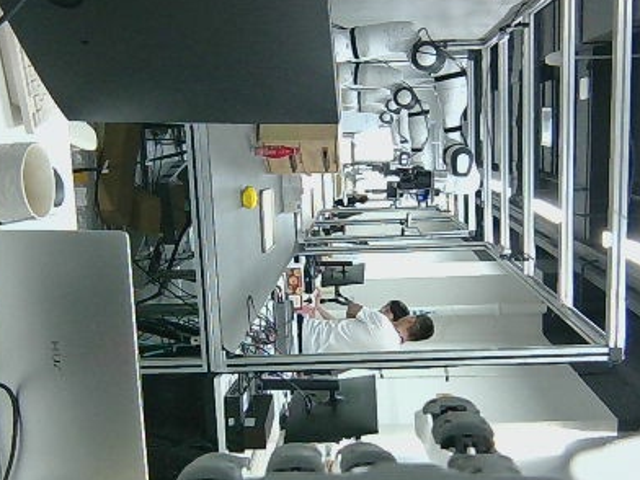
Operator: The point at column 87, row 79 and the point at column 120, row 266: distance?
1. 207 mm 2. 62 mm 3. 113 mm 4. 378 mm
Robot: 1
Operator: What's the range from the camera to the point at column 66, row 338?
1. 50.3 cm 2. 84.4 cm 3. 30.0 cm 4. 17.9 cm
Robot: 2
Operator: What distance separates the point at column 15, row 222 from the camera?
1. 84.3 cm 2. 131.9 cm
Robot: 1
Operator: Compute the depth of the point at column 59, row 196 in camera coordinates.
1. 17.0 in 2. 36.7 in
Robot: 2
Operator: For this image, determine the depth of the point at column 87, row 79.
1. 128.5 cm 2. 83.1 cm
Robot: 2
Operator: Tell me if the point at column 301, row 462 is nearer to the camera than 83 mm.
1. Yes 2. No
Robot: 2
